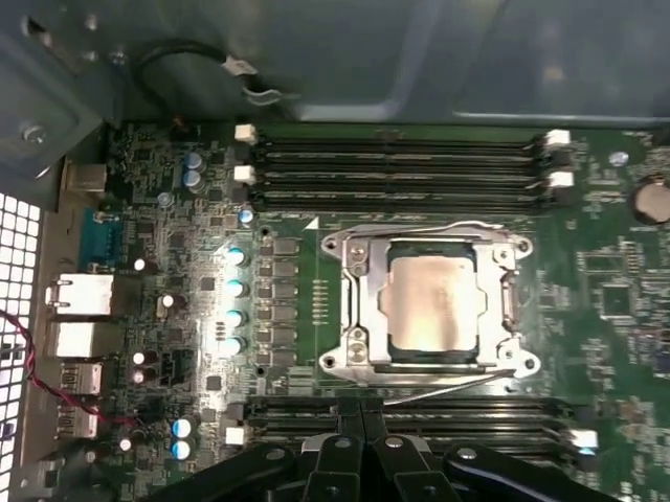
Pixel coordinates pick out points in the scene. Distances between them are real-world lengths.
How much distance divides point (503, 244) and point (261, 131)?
0.13 meters

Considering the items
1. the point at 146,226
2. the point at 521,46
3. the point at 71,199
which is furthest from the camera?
the point at 146,226

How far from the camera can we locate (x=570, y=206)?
0.676 ft

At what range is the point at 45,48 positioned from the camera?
12.6cm

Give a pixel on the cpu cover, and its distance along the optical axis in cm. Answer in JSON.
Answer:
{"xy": [361, 251], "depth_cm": 19.6}

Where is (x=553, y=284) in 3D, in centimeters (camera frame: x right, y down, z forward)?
(10.7, 1.4, 20.0)

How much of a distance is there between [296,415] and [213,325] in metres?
0.06

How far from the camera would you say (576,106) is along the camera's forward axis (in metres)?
0.20

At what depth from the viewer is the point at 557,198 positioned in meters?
0.19

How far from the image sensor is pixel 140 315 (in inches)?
7.68

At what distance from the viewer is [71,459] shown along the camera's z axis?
0.574 feet

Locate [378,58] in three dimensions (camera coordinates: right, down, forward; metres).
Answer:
(0.018, -0.079, 0.165)

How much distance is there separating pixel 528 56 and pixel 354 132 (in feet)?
0.27

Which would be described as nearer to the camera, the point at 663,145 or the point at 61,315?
the point at 61,315

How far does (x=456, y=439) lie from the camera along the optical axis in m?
0.18

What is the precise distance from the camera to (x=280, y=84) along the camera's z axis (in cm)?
18.6

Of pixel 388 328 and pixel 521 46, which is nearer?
pixel 521 46

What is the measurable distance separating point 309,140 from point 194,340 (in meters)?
0.11
